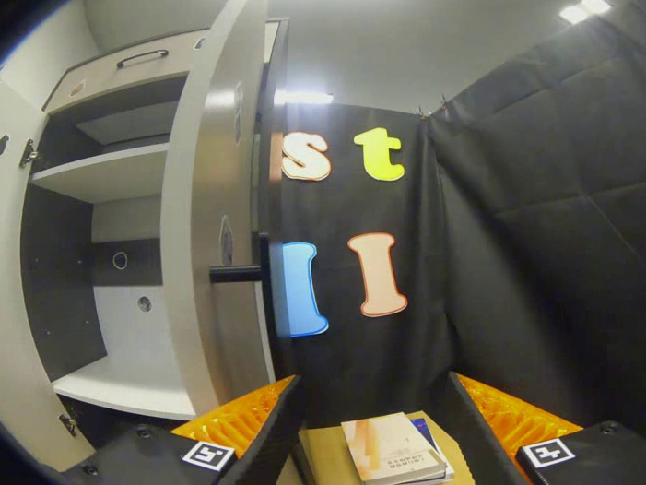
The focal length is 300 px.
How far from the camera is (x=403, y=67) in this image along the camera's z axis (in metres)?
1.16

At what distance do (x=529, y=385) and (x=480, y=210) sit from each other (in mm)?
650

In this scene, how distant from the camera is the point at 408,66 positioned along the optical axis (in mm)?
1165

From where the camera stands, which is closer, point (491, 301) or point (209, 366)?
point (209, 366)

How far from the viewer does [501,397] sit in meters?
0.10

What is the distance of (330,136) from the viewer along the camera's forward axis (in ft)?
3.35

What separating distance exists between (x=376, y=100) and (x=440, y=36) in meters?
0.55

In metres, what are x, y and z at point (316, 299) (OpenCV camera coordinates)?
(-0.021, 0.185, 0.836)

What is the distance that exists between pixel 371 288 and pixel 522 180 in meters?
0.59

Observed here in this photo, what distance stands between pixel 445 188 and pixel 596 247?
0.63m

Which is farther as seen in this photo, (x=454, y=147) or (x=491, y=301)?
(x=454, y=147)

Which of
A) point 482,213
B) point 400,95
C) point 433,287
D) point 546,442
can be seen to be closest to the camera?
point 546,442

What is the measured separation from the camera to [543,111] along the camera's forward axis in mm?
574

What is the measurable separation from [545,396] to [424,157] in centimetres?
107.7

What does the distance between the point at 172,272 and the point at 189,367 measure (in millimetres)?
49

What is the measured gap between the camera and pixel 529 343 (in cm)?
62.6

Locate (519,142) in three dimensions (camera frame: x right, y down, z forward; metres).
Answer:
(0.559, -0.348, 0.675)

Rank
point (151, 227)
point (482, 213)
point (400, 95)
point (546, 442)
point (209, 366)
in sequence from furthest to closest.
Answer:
point (400, 95) → point (482, 213) → point (151, 227) → point (209, 366) → point (546, 442)

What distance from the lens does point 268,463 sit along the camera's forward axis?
8.0 cm

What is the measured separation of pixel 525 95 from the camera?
624mm

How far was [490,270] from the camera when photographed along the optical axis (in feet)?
2.60

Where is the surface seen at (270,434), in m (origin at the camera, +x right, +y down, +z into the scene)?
(-0.025, 0.085, 0.092)

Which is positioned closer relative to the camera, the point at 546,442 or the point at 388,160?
the point at 546,442
